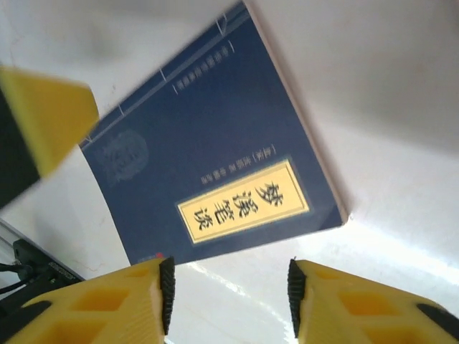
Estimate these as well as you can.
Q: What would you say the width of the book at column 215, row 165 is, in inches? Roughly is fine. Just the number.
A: 5
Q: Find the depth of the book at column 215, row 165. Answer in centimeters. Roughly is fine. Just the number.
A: 19
